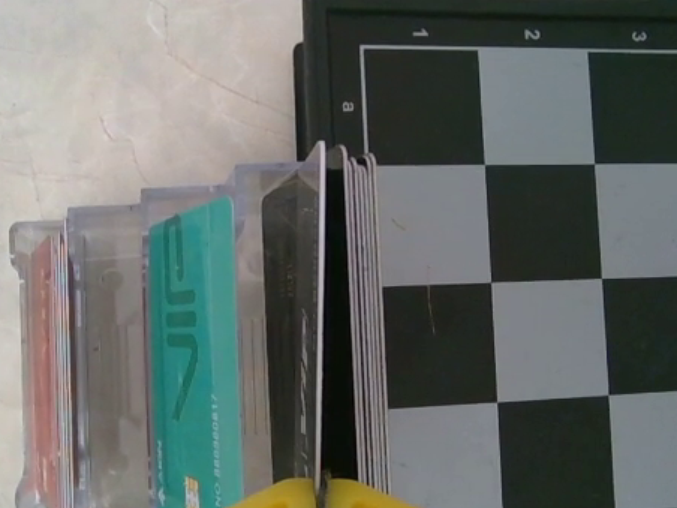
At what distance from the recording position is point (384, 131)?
0.649ft

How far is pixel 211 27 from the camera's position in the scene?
0.235m

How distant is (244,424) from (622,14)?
0.625 ft

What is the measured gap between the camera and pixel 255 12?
23.9 cm

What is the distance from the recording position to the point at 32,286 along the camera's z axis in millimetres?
209

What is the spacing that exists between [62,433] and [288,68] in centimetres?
15.9

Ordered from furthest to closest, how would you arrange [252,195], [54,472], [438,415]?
[438,415], [54,472], [252,195]

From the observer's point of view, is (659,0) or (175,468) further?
(659,0)

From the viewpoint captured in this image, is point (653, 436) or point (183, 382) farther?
point (653, 436)

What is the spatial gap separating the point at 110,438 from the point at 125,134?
4.62 inches

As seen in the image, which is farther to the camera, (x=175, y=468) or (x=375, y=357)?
(x=175, y=468)

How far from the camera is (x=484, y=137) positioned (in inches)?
7.99

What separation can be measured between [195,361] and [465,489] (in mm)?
101

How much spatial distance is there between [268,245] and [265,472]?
0.052m

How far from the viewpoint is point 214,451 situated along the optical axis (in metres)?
0.138

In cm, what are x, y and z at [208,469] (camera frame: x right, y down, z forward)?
(-3.2, 5.3, 14.0)

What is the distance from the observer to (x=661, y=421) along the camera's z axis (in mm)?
202

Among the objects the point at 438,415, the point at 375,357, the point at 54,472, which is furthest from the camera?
the point at 438,415

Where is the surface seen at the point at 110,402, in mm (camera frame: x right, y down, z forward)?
(-67, 43, 166)

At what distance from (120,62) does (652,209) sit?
20.3 centimetres

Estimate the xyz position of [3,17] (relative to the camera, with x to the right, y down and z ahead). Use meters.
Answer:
(-0.128, -0.090, 0.223)

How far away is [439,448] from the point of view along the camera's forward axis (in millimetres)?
189

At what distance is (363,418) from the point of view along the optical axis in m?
0.112
